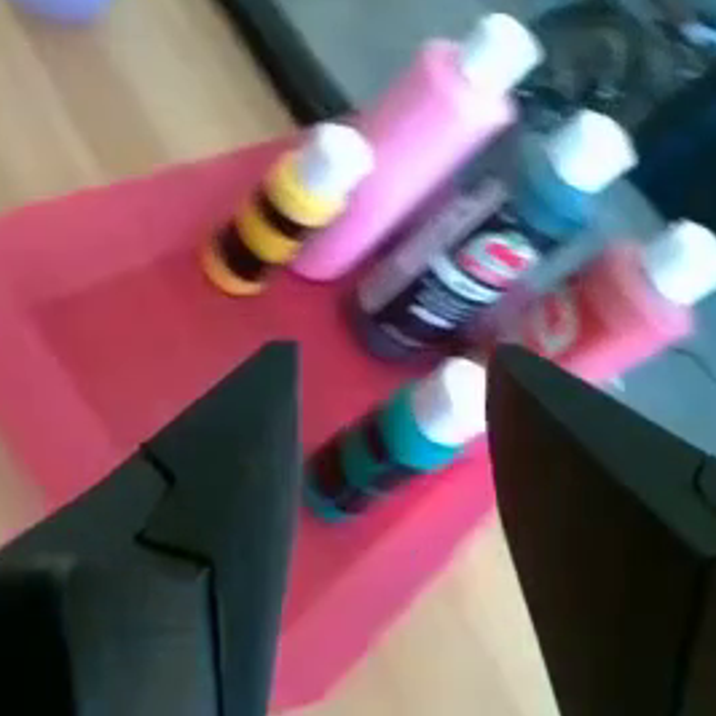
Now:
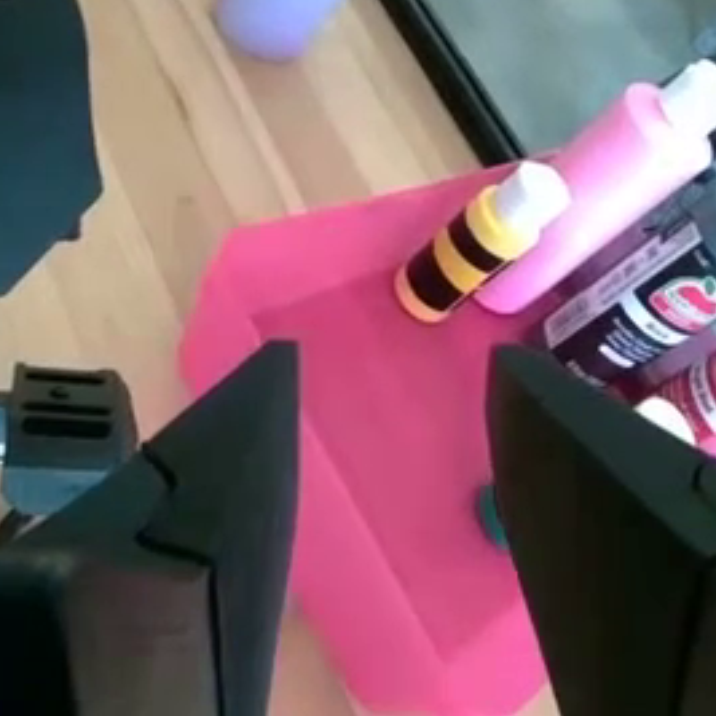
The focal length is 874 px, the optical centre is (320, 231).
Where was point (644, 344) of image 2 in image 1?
[458, 303]
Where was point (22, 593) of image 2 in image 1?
on the gripper
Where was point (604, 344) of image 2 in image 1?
[416, 305]
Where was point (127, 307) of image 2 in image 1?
out of view
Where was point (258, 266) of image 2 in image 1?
[42, 250]
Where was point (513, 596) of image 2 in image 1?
[337, 570]
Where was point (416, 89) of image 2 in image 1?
[228, 53]
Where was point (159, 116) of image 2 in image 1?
out of view
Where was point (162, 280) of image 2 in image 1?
out of view
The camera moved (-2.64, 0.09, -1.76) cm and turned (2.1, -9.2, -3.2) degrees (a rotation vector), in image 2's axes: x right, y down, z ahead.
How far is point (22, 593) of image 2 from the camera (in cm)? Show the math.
Same point in image 1: it moves with the camera, so can't triangulate
Estimated depth: about 3.5 cm
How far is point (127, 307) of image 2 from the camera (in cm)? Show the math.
Same point in image 1: out of view, so can't triangulate
Estimated depth: about 36.4 cm
